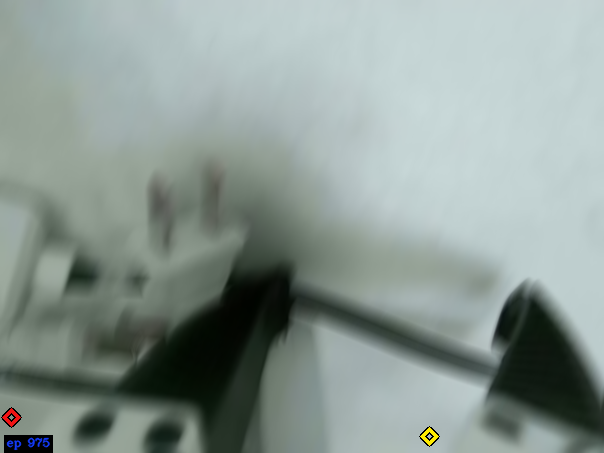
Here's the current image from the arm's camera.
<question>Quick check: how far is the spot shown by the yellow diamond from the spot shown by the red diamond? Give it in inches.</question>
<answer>7.1 in</answer>
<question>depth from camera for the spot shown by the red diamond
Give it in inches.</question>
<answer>6.3 in</answer>
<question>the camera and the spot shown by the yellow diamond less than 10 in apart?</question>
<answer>Yep</answer>
